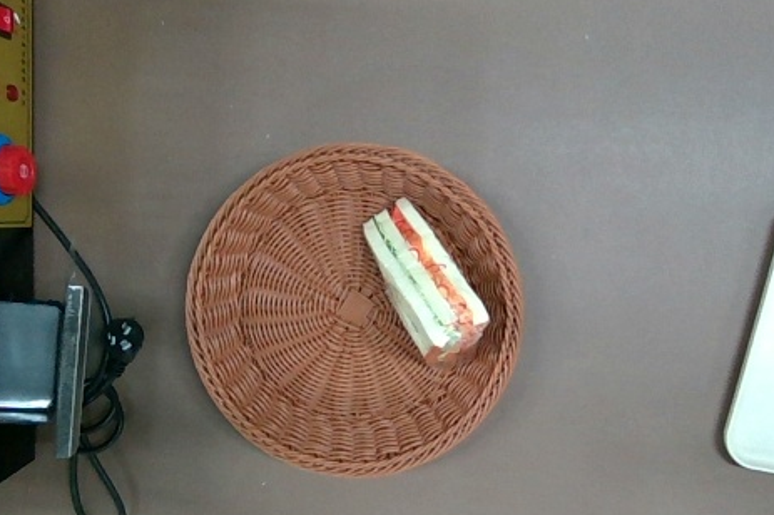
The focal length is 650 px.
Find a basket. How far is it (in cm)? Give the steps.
Location: (278, 373)
Endpoints: (186, 310), (522, 310)
Size in pixels = 522 - 186 = 336 px
Real size ≈ 29.0 cm
Distance = focal length * real size / size in pixels = 650 * 29.0 / 336 = 56.1 cm
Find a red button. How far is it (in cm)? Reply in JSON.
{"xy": [15, 169], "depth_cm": 52.9}
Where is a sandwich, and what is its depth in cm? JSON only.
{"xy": [427, 278], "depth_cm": 51.4}
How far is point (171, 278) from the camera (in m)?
0.611
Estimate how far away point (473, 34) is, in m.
0.576
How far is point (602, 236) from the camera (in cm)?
60.0
